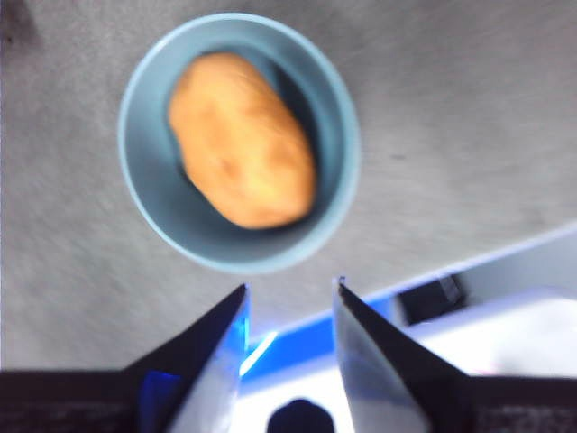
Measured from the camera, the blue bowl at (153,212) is 22.9 centimeters away.
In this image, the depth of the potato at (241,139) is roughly 20.3 centimeters.
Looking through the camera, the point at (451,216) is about 23.5 centimeters away.
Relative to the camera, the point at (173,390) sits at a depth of 6.7 centimeters.
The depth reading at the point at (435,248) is 24.1 centimeters.
